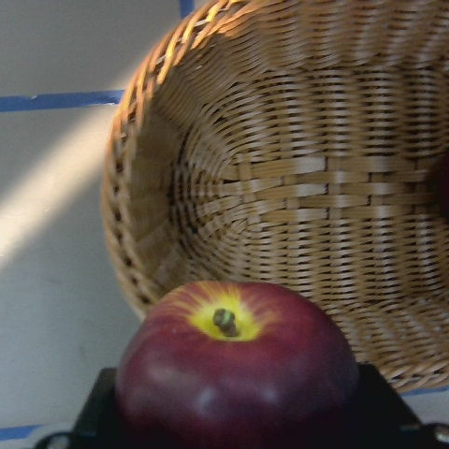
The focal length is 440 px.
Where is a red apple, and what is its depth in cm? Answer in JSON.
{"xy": [231, 365], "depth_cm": 12.3}
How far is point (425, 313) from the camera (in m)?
0.32
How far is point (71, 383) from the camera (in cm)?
32.4
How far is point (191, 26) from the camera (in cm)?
23.7
